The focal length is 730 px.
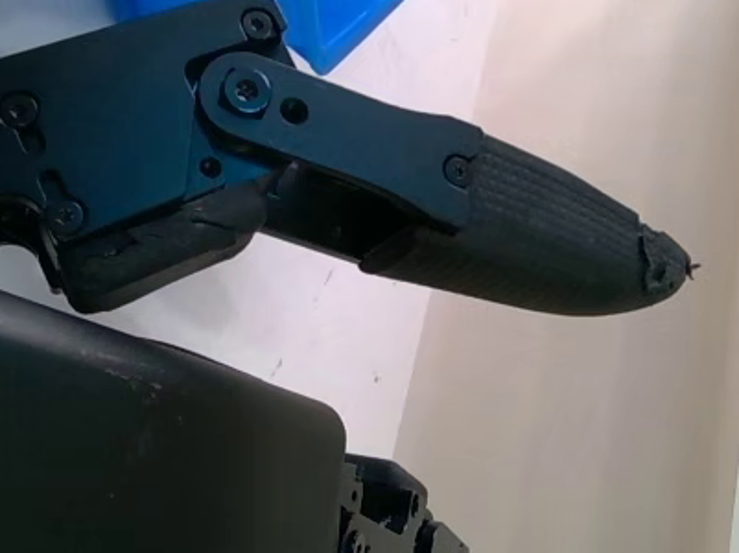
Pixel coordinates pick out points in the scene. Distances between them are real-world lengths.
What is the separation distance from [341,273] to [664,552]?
0.376 m

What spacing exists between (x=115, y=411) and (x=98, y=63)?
3.6 centimetres

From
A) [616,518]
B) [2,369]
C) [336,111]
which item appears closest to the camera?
[2,369]

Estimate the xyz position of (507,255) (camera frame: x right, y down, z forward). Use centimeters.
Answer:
(1.6, -0.3, 9.0)

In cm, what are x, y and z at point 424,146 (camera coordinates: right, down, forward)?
(0.6, -1.5, 8.5)

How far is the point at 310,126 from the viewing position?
3.17 inches

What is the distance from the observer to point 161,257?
7.7 cm

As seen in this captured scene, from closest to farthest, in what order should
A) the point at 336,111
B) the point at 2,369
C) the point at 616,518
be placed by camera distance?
the point at 2,369 < the point at 336,111 < the point at 616,518

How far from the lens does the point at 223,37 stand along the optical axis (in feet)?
0.264

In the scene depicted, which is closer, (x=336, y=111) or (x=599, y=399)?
(x=336, y=111)

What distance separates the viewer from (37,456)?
0.059m

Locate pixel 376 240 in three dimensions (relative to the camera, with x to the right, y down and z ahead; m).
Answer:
(0.001, -0.005, 0.092)

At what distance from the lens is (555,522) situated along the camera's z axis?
601 millimetres

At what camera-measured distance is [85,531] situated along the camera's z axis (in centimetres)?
6.2

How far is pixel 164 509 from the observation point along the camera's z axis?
6.9 centimetres

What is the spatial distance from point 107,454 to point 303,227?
3.8cm

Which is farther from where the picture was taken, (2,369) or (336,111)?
(336,111)

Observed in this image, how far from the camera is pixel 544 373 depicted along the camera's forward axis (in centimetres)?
62.8

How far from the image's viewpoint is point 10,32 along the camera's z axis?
0.178 m

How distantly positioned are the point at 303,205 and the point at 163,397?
0.100ft

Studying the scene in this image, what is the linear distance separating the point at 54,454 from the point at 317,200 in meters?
0.042

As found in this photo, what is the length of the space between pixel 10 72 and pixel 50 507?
0.042 meters

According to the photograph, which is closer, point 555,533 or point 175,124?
point 175,124
